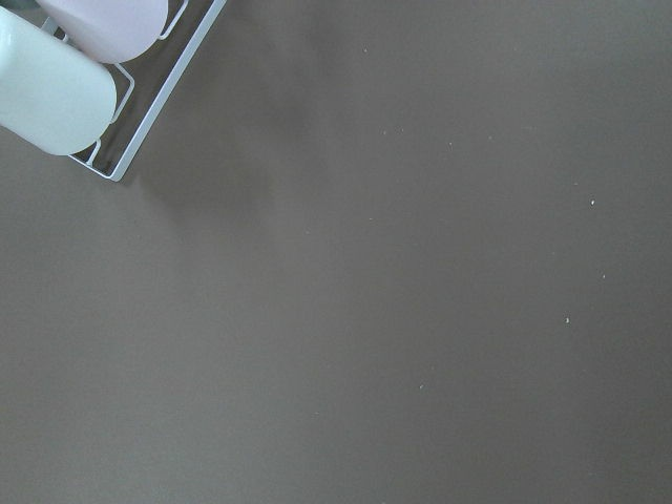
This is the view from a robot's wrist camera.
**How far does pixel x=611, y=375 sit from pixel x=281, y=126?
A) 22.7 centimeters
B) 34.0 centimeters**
B)

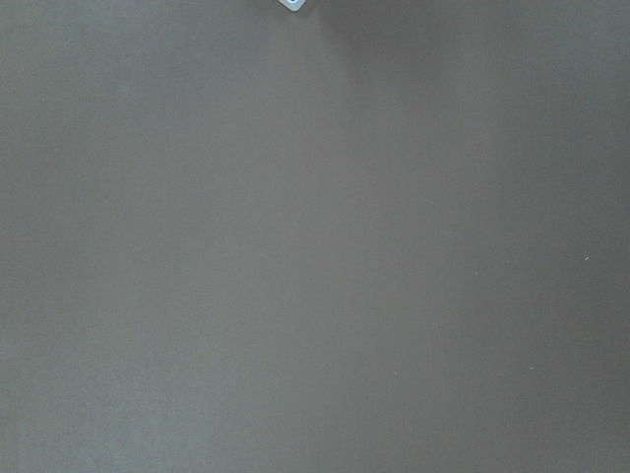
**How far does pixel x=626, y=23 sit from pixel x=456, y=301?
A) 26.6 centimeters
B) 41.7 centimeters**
A)

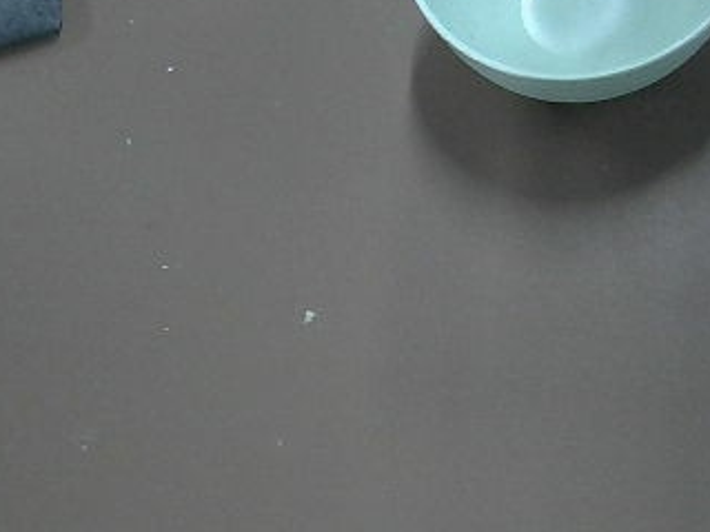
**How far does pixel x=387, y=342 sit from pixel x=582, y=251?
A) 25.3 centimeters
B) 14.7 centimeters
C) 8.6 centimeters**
C)

